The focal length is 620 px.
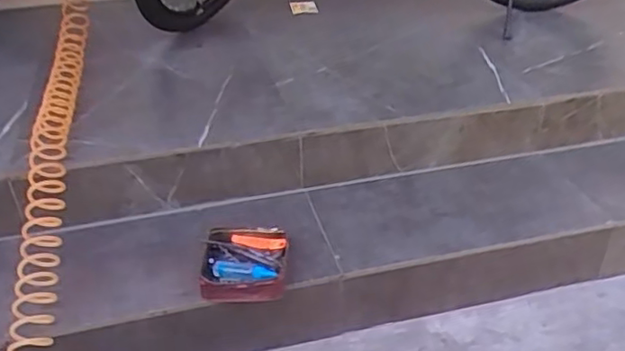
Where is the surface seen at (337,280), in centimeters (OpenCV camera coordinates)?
(4.7, 20.0, 118.6)

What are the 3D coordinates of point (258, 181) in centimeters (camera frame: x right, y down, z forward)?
(-11.7, 1.3, 133.6)

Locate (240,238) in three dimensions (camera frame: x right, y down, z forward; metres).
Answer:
(-0.142, 0.124, 1.234)

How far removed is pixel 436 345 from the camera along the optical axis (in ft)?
4.005

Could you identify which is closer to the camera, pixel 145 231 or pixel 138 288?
pixel 138 288

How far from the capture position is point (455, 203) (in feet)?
4.530

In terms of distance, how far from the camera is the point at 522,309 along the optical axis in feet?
4.275

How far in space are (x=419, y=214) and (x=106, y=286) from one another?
0.658 meters

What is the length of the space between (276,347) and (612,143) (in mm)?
948

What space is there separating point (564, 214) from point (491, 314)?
0.852 feet

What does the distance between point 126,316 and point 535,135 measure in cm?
100.5

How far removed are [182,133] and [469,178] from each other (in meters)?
0.665

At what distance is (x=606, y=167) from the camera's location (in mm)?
1462

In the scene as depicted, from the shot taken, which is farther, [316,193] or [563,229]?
[316,193]

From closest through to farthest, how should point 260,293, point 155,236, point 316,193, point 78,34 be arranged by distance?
point 260,293 < point 155,236 < point 316,193 < point 78,34

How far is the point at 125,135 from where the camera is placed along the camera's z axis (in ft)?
4.507

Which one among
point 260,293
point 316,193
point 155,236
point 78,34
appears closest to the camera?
point 260,293

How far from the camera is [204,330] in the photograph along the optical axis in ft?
3.948

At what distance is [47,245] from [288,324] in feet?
1.566

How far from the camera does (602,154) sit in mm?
1496

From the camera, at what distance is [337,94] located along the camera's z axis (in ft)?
4.892

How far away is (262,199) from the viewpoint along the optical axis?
1376 millimetres

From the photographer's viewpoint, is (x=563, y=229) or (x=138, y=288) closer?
(x=138, y=288)
